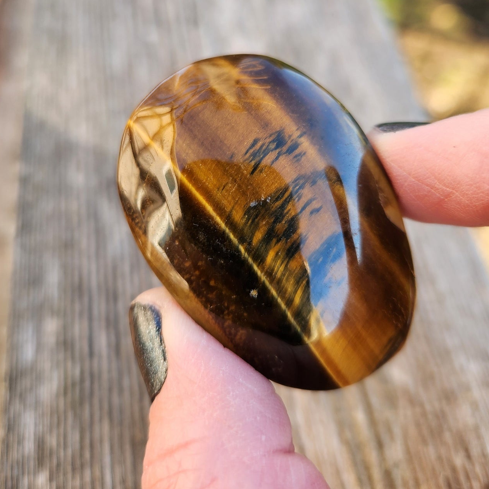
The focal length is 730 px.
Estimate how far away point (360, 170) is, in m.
0.109
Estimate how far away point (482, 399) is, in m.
0.118
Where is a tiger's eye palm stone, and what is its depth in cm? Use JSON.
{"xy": [268, 218], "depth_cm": 10.3}
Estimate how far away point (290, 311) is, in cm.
10.2
